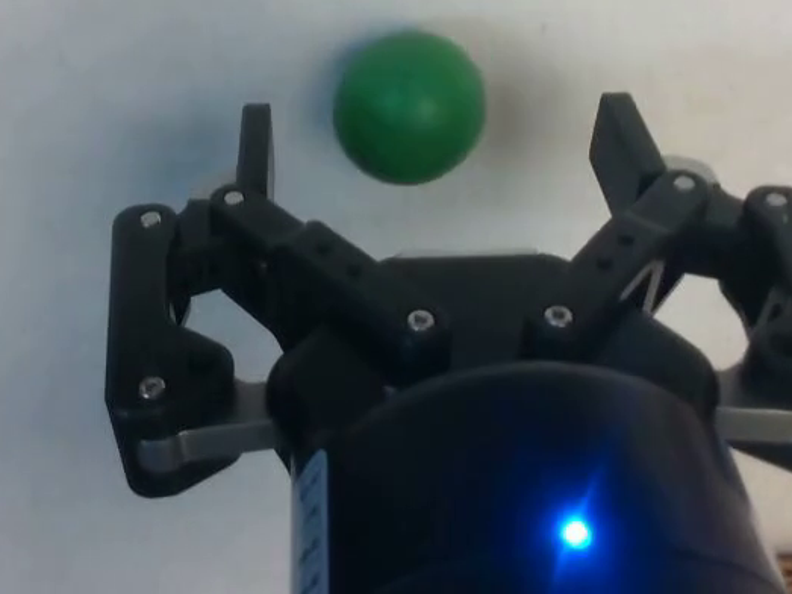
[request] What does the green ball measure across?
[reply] 4.0 cm
